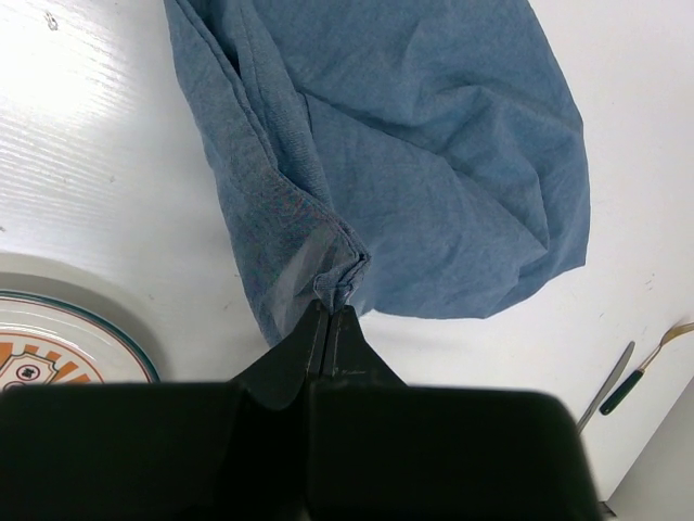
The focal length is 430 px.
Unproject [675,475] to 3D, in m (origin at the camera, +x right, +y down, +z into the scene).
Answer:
(0.595, 0.384, 0.766)

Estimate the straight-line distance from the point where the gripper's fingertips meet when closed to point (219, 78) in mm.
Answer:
164

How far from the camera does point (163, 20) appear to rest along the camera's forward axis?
231 mm

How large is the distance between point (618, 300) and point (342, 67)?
1.489 feet

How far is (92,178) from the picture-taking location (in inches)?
9.74

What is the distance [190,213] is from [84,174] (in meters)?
0.06

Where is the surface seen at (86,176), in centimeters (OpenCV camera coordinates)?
(-15.2, -5.1, 24.6)

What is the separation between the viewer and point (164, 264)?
0.28 metres

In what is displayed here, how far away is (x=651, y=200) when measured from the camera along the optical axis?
0.47 metres

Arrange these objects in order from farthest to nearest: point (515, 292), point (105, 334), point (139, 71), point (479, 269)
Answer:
point (515, 292) > point (479, 269) > point (105, 334) > point (139, 71)

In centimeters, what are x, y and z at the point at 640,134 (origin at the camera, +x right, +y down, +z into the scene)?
(28.9, -12.8, 41.5)

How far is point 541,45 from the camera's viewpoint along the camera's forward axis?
1.041 ft

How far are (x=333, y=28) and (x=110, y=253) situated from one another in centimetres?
19.9

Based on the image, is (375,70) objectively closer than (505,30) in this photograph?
Yes

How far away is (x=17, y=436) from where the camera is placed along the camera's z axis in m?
0.03

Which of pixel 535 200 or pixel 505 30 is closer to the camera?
pixel 505 30

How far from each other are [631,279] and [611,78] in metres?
0.26

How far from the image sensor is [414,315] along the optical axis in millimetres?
375

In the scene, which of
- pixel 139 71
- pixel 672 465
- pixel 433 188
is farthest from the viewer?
pixel 672 465

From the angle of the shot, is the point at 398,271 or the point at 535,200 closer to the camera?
the point at 398,271

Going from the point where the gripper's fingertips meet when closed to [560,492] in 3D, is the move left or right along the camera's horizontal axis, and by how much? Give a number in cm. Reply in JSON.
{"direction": "right", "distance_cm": 2.1}

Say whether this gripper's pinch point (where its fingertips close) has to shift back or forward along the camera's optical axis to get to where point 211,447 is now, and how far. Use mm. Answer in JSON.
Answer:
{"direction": "back", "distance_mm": 115}

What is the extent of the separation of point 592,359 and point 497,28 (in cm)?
44.7

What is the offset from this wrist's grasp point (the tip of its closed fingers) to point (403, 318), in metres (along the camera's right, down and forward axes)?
(0.058, 0.033, 0.241)

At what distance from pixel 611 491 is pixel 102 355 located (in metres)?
0.90

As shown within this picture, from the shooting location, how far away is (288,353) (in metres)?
0.10

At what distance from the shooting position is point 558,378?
54.1 cm
